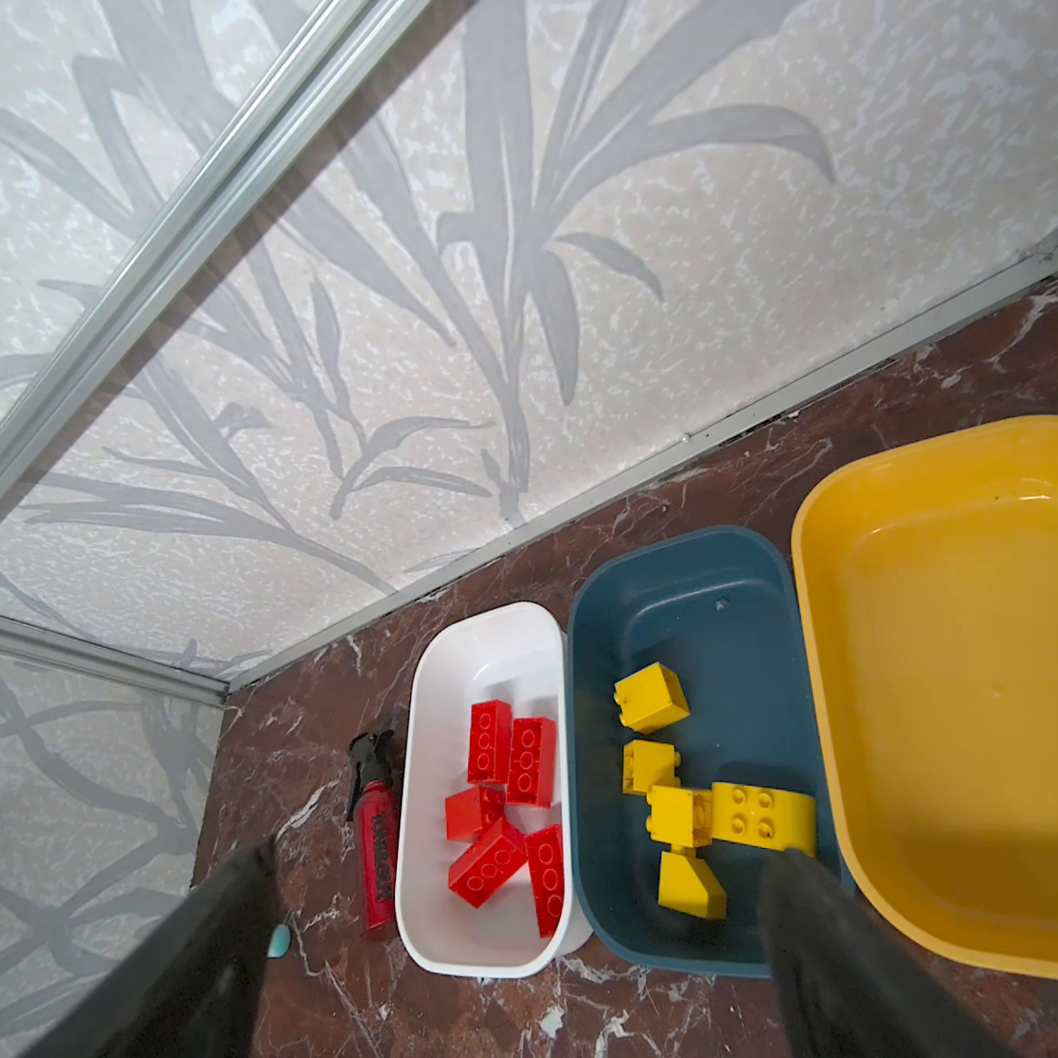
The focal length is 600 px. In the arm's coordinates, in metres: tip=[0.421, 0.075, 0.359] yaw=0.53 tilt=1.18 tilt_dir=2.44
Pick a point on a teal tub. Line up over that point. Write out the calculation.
Teal tub: at (684, 596)
Going straight down, the gripper lands at: (906, 933)
Offset right in the picture ≈ -0.083 m
Offset up in the picture ≈ 0.214 m
Picture right, in the arm's axes = (cos(yaw), sin(yaw)) = (cos(0.53), sin(0.53)) = (0.863, 0.506)
Picture up, in the arm's axes = (-sin(yaw), cos(yaw)) = (-0.506, 0.863)
Move = offset right * picture right + offset up * picture up = -0.083 * (0.863, 0.506) + 0.214 * (-0.506, 0.863) = (-0.180, 0.143) m
New position = tip + move = (0.421, 0.075) + (-0.180, 0.143) = (0.241, 0.218) m
Distance to move = sqrt((-0.180)^2 + 0.143^2) = 0.230 m
Lined up before the move (within 0.02 m)? 0.230 >= 0.02, so no
